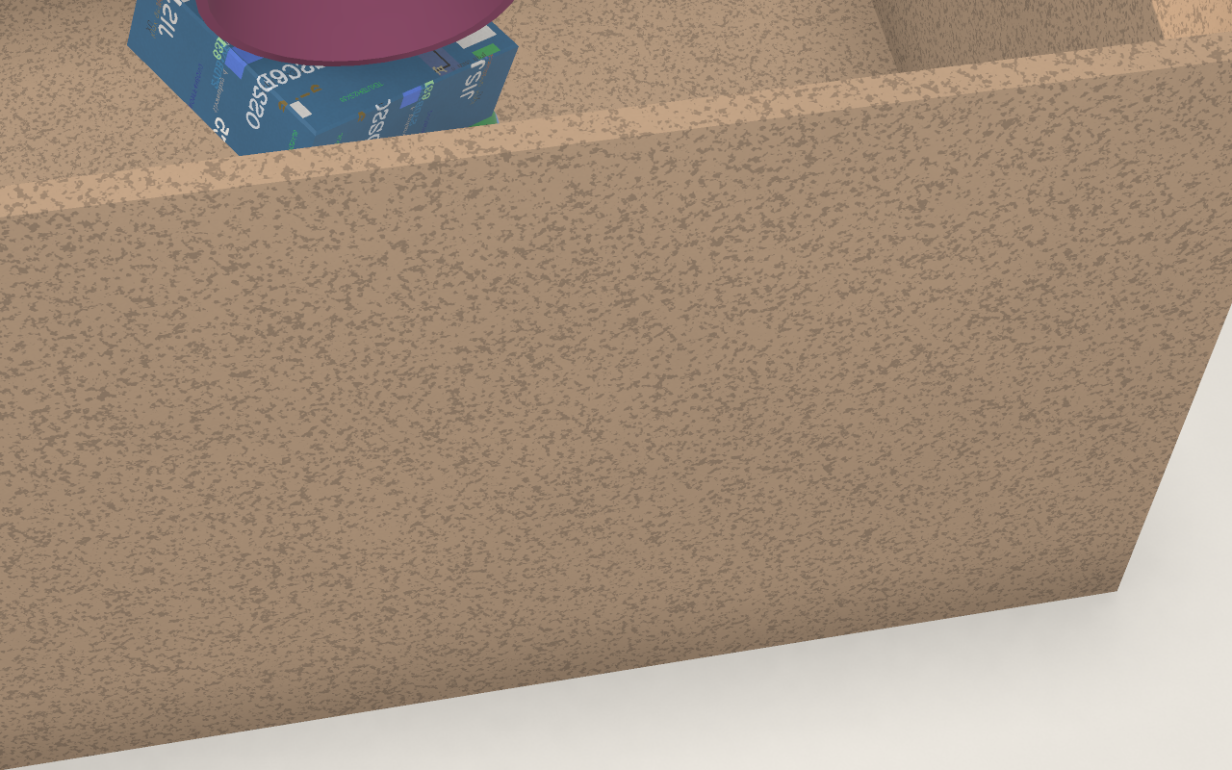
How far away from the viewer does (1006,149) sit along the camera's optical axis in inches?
18.24

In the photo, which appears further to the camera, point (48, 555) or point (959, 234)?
point (48, 555)

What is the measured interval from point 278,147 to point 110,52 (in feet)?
0.554

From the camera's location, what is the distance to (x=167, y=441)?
1.603ft

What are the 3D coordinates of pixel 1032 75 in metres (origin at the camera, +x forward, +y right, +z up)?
(0.450, 0.086, 0.064)

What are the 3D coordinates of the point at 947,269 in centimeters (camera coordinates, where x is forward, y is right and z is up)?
(49.3, 7.5, 2.6)

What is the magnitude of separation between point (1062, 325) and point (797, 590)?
0.119 meters

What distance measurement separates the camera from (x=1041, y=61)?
453 mm

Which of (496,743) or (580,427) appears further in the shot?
(496,743)

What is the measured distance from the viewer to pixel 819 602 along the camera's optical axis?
0.605 metres

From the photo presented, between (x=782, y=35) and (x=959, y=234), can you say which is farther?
(x=782, y=35)

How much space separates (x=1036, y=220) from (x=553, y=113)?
0.283 metres

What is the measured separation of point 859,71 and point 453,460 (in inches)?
11.61

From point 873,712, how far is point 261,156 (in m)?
0.265

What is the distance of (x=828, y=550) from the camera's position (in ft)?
1.913

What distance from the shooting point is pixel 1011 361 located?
52.8cm

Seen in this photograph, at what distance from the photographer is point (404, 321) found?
47.1cm

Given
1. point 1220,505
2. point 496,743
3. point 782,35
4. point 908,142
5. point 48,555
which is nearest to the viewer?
point 908,142

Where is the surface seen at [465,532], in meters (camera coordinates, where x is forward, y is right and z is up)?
(0.542, -0.037, -0.037)

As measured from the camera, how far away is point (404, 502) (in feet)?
1.727

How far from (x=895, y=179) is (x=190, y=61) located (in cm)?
24.4

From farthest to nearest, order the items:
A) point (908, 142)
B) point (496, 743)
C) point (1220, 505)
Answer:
point (1220, 505) → point (496, 743) → point (908, 142)

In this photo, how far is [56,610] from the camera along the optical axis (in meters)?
0.535
